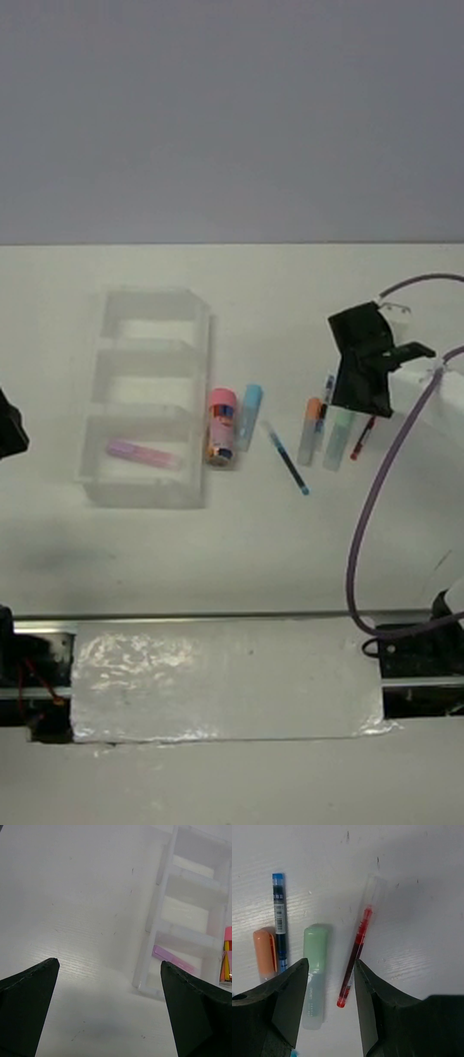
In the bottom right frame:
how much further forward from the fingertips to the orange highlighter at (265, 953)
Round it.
Roughly 3 centimeters.

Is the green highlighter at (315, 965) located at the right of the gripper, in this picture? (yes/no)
No.

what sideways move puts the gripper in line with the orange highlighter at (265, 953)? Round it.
Left by 7 centimeters.

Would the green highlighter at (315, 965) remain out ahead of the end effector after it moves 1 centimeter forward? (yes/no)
Yes.

